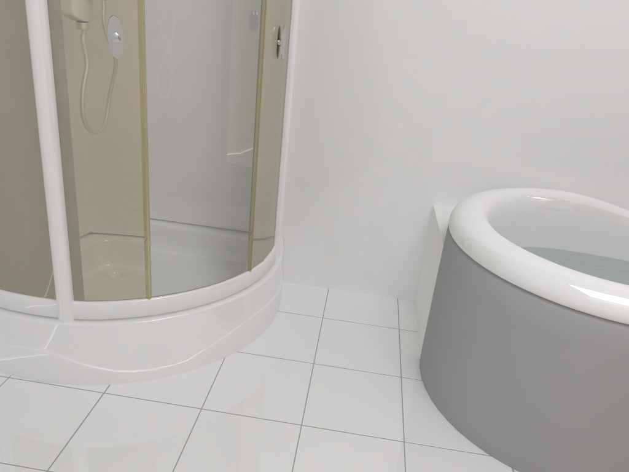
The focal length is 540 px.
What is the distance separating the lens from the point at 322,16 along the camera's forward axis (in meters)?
2.16

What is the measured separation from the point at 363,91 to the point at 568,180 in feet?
3.08

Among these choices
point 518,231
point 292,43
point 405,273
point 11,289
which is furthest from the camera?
point 405,273

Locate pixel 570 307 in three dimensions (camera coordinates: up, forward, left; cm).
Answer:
(-19, 145, -68)

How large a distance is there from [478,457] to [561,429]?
283 millimetres

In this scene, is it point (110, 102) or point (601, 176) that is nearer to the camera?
point (110, 102)

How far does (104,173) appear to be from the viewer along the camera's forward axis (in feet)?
5.23

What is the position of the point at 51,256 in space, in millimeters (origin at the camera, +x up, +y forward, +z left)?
(-63, 1669, 805)

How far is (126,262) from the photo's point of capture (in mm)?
1727

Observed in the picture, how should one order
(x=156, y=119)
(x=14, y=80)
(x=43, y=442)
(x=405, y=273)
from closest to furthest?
(x=14, y=80), (x=43, y=442), (x=156, y=119), (x=405, y=273)

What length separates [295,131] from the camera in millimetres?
2349

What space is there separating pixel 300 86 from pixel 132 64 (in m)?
0.90

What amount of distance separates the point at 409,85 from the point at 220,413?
4.75 feet

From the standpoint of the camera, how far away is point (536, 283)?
1.49m

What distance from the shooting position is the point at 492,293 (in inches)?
63.2

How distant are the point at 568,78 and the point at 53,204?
191 centimetres

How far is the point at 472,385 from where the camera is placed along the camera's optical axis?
67.9 inches

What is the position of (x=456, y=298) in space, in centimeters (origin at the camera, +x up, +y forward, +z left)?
(-20, 177, -46)

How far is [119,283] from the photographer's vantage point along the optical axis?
175cm

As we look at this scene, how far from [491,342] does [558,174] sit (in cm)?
100

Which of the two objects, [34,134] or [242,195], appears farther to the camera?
[242,195]

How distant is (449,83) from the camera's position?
2.20 meters
